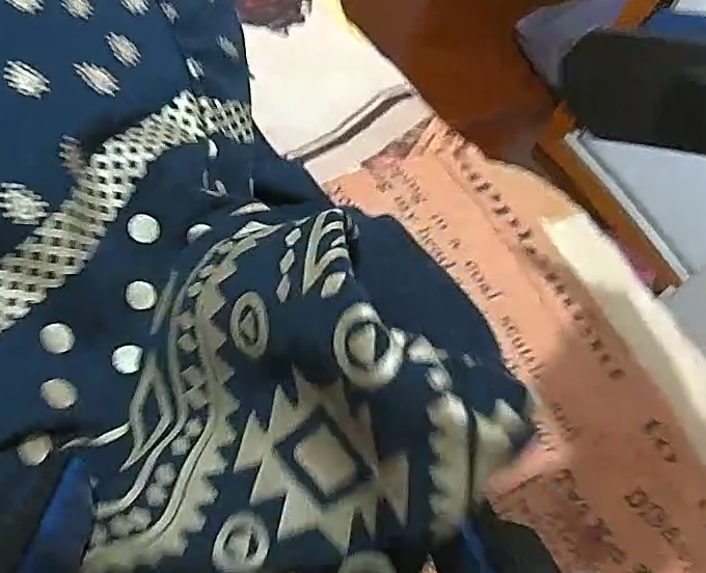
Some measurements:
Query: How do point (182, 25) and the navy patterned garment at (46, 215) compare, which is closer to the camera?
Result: The navy patterned garment at (46, 215)
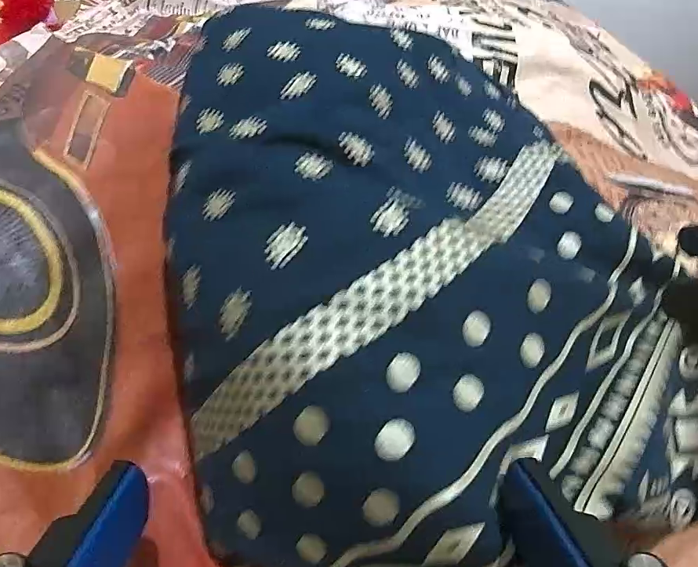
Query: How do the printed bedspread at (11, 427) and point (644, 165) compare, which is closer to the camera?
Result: The printed bedspread at (11, 427)
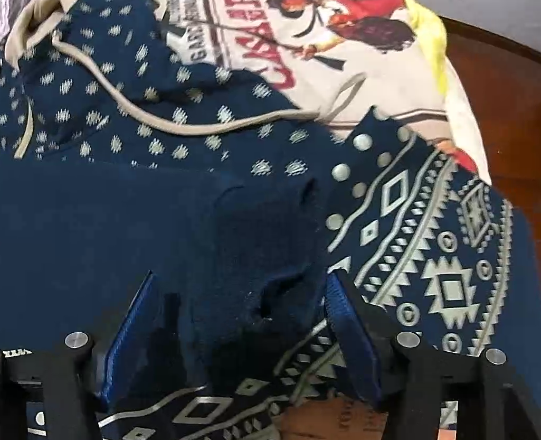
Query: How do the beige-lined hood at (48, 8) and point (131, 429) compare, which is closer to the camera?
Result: Point (131, 429)
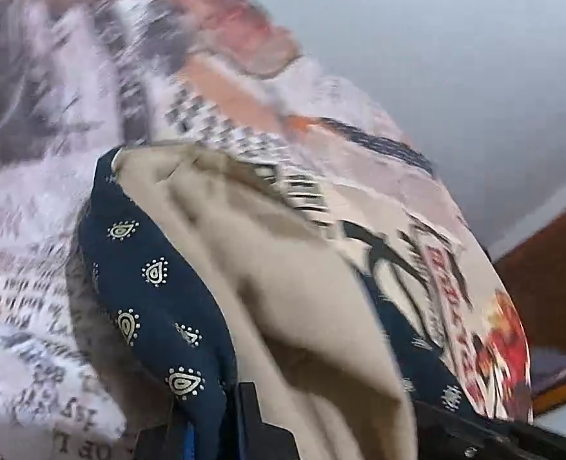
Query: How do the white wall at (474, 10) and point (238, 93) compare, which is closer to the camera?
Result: Point (238, 93)
